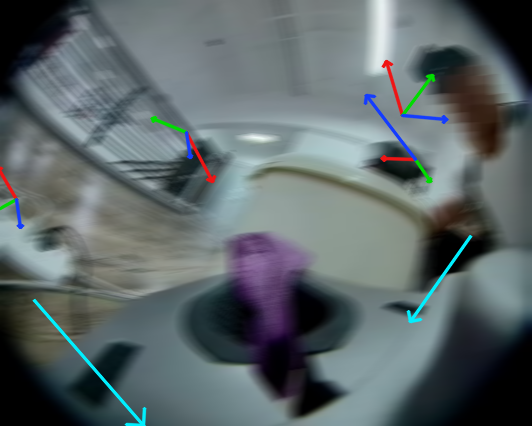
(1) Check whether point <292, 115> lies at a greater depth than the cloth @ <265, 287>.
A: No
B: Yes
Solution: B
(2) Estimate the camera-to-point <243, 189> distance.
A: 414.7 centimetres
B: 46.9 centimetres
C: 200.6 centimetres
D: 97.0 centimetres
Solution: A
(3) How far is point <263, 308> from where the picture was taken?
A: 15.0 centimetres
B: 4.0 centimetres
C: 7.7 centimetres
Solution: C
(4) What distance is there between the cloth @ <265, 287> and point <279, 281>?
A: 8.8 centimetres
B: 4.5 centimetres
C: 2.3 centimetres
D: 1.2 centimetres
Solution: D
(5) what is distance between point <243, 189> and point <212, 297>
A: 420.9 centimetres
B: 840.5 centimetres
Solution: A
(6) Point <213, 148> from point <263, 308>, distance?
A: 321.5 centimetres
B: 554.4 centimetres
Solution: B
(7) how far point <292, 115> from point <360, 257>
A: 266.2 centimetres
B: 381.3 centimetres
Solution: A
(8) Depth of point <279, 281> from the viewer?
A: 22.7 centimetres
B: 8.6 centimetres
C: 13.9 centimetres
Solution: B
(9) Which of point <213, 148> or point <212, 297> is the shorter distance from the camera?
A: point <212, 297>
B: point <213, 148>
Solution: A
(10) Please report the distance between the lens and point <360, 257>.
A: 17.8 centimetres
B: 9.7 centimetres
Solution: B
